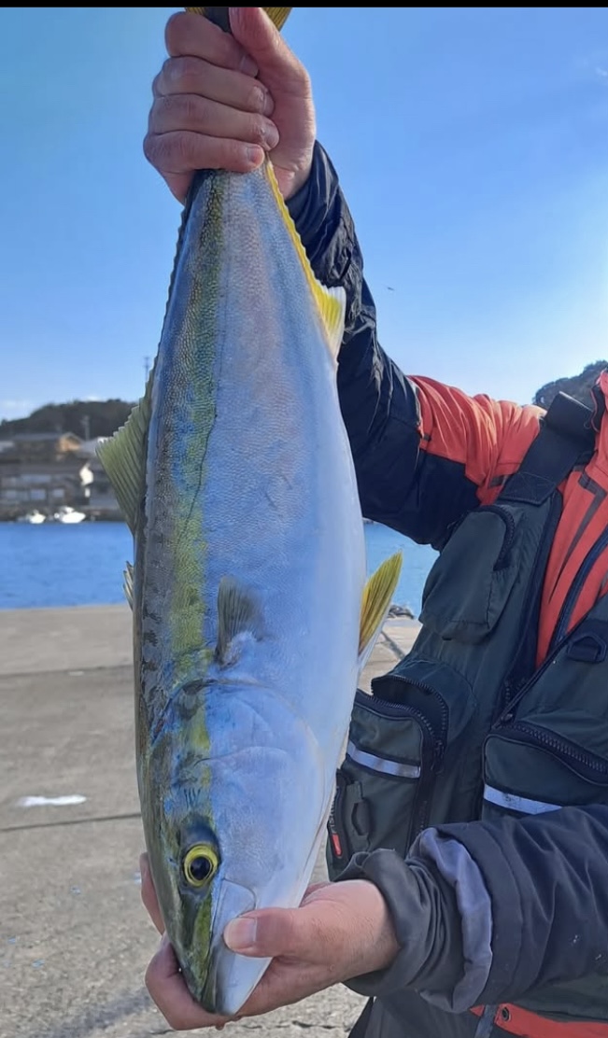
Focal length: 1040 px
<question>Seen from the camera, which is farther off, the vest pocket at (394, 759) or the point at (206, 658)?</question>
<answer>the vest pocket at (394, 759)</answer>
<question>How far are the vest pocket at (394, 759) and the point at (257, 270) from each other? In centimetres, please.</question>
<answer>34.9 cm</answer>
<question>The point at (257, 270): more than 30 cm from the lens or not? Answer yes or no.</question>
<answer>yes</answer>
